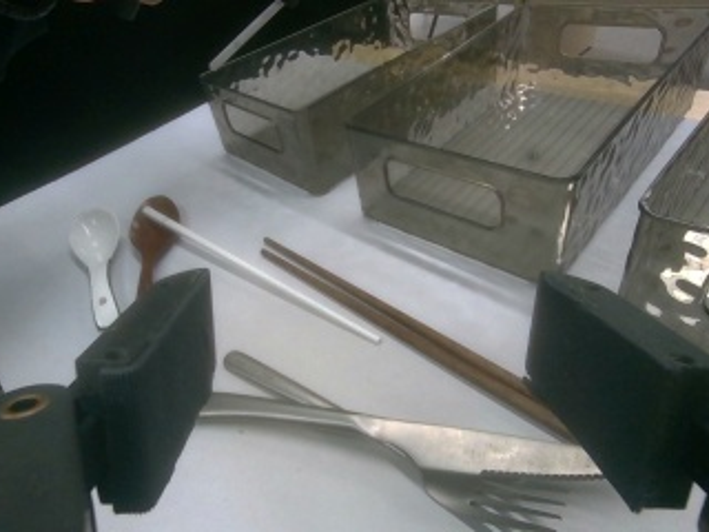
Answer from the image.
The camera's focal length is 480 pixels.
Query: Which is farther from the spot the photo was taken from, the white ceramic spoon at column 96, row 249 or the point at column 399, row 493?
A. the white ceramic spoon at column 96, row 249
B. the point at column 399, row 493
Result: A
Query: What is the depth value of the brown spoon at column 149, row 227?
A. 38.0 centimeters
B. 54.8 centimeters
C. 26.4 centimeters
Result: A
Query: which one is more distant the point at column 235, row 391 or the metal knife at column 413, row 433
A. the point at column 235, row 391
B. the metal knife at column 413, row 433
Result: A
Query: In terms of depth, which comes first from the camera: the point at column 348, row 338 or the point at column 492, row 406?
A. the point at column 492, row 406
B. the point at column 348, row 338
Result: A
